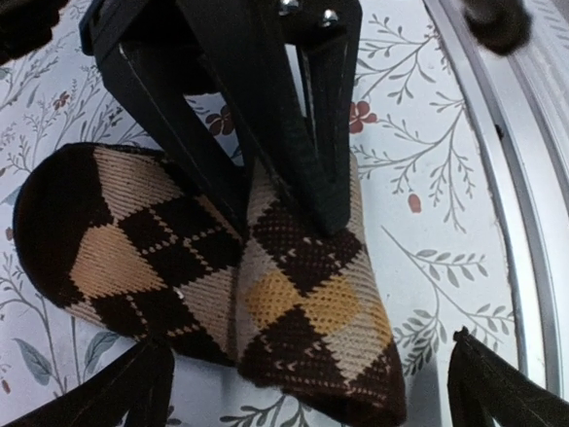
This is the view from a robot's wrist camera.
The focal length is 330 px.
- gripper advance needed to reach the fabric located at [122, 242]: 0.034 metres.
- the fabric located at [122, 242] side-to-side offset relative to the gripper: Left 0.075 metres.
